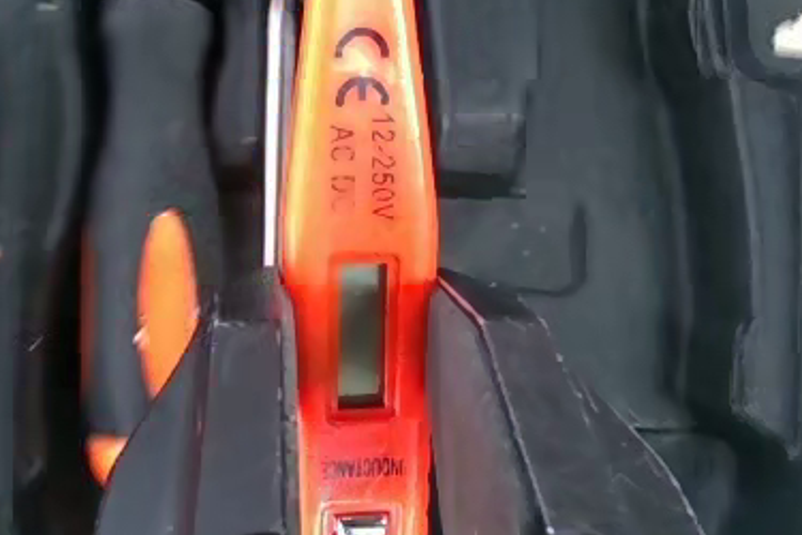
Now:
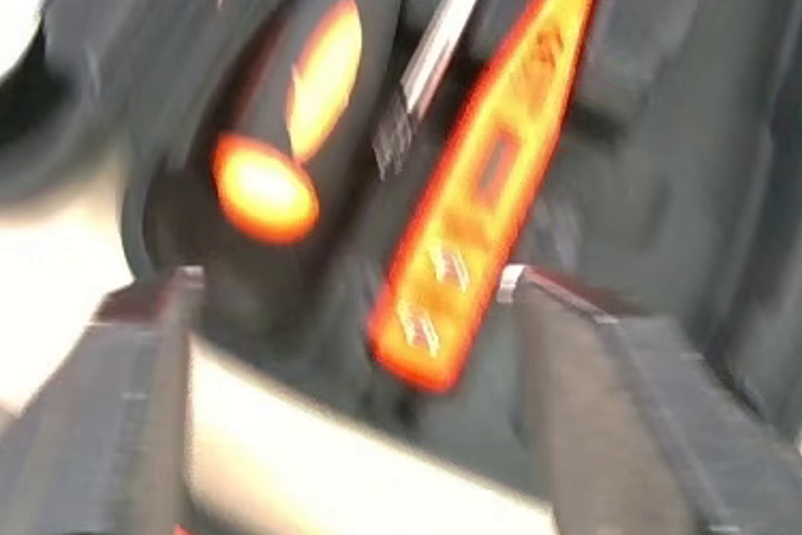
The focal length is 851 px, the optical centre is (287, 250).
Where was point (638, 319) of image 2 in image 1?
on the gripper
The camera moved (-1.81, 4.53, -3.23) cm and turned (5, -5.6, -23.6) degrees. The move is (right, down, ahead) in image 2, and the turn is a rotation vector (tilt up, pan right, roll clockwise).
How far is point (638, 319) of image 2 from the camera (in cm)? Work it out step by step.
Same point in image 1: it moves with the camera, so can't triangulate
Depth ~ 9.3 cm
